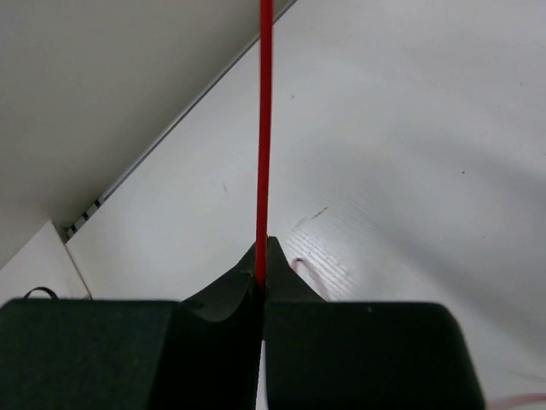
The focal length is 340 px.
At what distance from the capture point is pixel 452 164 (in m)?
0.37

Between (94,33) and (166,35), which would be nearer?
(94,33)

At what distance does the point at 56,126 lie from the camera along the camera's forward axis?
50.4 centimetres

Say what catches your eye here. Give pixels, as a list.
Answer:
- cable [264,128]

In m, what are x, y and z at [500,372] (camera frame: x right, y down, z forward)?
(0.184, 0.142, 0.277)

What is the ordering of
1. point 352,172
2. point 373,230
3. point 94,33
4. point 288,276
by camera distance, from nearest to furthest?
1. point 288,276
2. point 373,230
3. point 352,172
4. point 94,33

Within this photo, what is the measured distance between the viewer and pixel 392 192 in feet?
1.25

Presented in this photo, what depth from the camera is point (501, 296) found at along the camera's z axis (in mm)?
300

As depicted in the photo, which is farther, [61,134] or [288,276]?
[61,134]

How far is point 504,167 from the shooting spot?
347 mm

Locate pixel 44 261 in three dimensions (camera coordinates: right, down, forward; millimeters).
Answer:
(-382, 96, 536)

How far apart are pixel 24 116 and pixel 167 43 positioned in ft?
0.78

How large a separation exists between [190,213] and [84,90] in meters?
0.25

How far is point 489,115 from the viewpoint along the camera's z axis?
37.8 cm

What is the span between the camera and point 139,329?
0.03 metres

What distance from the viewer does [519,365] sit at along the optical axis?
0.28 metres

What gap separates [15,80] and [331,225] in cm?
45.7

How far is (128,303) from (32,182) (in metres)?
0.62
